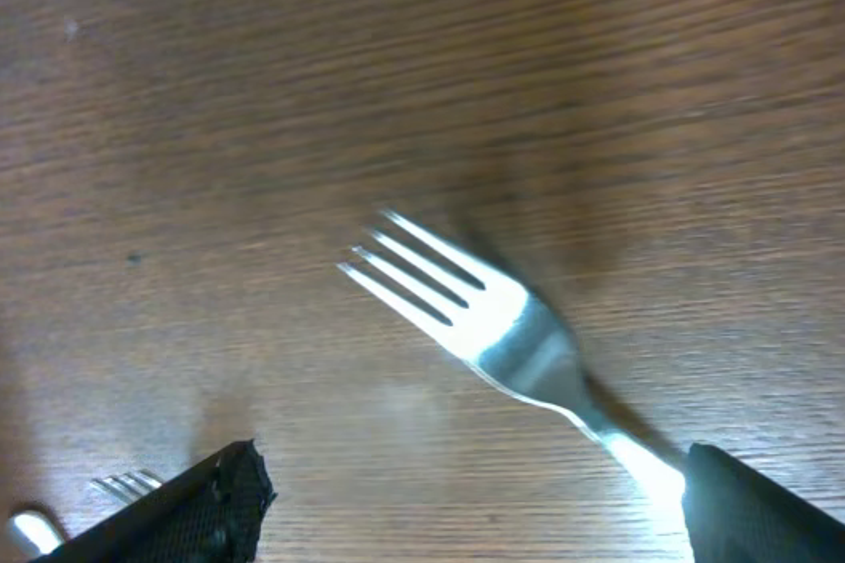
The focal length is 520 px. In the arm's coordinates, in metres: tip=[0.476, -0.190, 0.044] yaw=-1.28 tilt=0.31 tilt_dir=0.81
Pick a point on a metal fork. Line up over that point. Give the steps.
Metal fork: pixel (493, 323)
Going straight down, the gripper lands at: (497, 378)
Offset right in the image ≈ -0.002 m
Offset up in the image ≈ 0.015 m
Image right, in the arm's axes = (cos(yaw), sin(yaw)) = (cos(-1.28), sin(-1.28)) = (0.287, -0.958)
Image up, in the arm's axes = (-sin(yaw), cos(yaw)) = (0.958, 0.287)
Move = offset right × image right + offset up × image up = -0.002 × (0.287, -0.958) + 0.015 × (0.958, 0.287) = (0.014, 0.006) m
Target = tip + move = (0.476, -0.190) + (0.014, 0.006) = (0.490, -0.184) m
Length of the move = √(0.014² + 0.006²) = 0.015 m
Lined up before the move (within 0.02 m)? 0.015 < 0.02, so yes
